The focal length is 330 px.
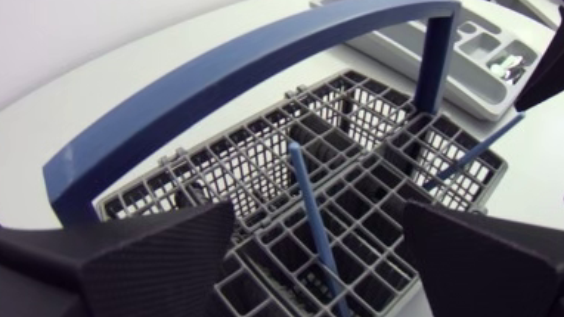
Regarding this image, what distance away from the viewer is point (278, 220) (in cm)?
16.4

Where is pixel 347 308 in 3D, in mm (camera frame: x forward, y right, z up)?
(141, 28, -70)

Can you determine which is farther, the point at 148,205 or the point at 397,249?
the point at 148,205

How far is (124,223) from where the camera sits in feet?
0.227

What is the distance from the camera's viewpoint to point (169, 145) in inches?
14.91

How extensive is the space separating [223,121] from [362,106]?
215 mm

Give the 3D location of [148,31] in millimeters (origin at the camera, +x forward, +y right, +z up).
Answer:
(600, -274, 245)

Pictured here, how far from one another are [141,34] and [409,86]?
511mm

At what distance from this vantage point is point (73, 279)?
4.5 centimetres

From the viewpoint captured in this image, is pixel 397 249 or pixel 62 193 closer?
pixel 62 193

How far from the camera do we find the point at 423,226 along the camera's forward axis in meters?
0.085

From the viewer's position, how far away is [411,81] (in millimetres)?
451

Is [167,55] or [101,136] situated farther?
[167,55]

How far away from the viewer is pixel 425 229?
8.3 cm

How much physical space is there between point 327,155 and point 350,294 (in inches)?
3.54

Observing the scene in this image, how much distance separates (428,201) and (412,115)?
0.074m

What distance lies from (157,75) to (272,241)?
0.409 meters

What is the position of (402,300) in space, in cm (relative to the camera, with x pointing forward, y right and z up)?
(13.7, 5.3, -6.6)

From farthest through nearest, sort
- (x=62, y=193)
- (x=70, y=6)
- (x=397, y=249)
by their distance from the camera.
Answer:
(x=70, y=6)
(x=397, y=249)
(x=62, y=193)

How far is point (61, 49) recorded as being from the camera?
49.4cm

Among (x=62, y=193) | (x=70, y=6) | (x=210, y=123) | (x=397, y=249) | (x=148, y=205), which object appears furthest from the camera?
(x=70, y=6)

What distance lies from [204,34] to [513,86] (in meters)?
0.523

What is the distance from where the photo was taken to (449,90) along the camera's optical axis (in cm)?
39.8
